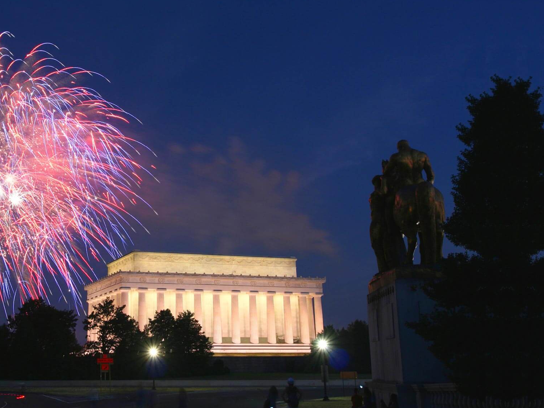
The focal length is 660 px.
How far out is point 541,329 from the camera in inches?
703

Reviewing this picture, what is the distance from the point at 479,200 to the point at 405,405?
21.3 feet

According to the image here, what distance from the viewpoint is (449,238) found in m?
20.3

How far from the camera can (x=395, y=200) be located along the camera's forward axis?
74.7ft

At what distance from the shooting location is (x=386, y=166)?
23.3 meters

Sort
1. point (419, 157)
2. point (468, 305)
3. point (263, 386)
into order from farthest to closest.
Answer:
point (263, 386) > point (419, 157) > point (468, 305)

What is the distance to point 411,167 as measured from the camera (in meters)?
22.7

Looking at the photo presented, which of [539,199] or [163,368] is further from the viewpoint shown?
[163,368]

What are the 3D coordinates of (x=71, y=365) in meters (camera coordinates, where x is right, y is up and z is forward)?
(-21.66, -17.35, 71.23)

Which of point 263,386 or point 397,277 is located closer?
point 397,277

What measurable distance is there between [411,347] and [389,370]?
1.68m

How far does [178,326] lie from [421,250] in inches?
2408

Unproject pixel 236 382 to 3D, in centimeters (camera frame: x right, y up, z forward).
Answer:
(-363, -1845, 6856)

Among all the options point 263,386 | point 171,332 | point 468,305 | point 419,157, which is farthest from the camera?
point 171,332

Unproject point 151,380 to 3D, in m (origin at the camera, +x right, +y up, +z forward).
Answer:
(-11.95, -17.49, 65.78)

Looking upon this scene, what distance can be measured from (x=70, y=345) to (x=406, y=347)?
61.5 metres

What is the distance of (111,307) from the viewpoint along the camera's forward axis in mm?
78496

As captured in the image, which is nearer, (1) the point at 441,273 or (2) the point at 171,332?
(1) the point at 441,273

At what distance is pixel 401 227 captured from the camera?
22.4m

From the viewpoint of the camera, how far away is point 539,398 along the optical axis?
17235 millimetres

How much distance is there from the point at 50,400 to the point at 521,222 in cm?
3808

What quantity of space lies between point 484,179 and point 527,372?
19.2ft

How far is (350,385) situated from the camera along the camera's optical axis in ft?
209
